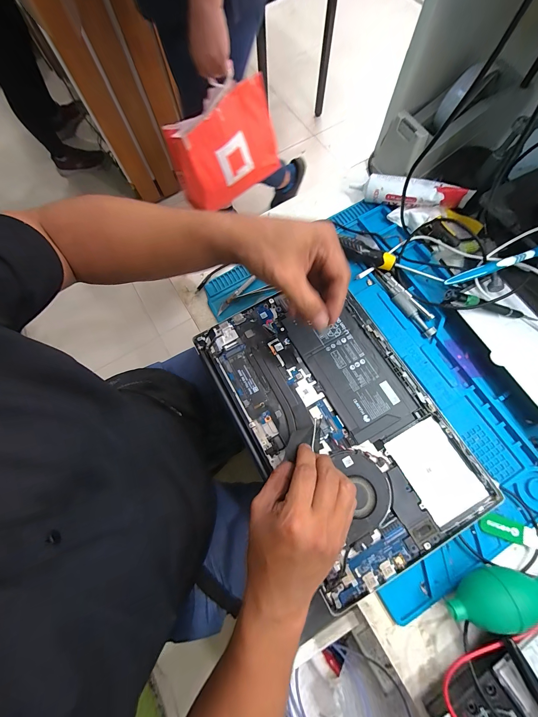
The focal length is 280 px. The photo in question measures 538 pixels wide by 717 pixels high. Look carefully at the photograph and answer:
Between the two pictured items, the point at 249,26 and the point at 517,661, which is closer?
the point at 517,661

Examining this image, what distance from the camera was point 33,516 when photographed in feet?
0.62

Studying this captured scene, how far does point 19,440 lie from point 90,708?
178 mm

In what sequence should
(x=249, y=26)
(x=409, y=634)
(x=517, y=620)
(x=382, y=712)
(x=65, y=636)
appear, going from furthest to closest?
1. (x=249, y=26)
2. (x=382, y=712)
3. (x=409, y=634)
4. (x=517, y=620)
5. (x=65, y=636)

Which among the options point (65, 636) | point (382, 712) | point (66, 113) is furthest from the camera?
point (66, 113)

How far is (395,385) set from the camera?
0.35m

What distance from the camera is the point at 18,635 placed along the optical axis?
0.516 ft

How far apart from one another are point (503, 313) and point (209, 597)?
0.58 metres

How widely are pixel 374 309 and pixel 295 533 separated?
298 mm

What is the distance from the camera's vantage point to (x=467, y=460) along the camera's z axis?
12.86 inches

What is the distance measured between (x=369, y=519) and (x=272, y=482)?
4.73 inches

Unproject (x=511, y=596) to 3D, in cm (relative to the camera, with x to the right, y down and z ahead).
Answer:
(23.5, 23.1, 26.8)

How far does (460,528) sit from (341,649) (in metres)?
0.23

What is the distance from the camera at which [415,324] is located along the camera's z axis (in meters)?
0.38

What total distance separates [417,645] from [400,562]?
8.7 cm

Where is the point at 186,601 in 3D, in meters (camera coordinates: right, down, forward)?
(-0.121, 0.359, 0.409)

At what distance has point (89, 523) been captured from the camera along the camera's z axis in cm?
22.0

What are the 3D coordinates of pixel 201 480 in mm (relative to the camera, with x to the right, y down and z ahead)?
(-108, 194, 438)

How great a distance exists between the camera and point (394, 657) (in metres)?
0.29

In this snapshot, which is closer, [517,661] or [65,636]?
[65,636]

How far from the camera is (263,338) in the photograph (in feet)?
1.24

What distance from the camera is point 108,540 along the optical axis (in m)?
0.23

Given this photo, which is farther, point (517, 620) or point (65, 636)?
point (517, 620)
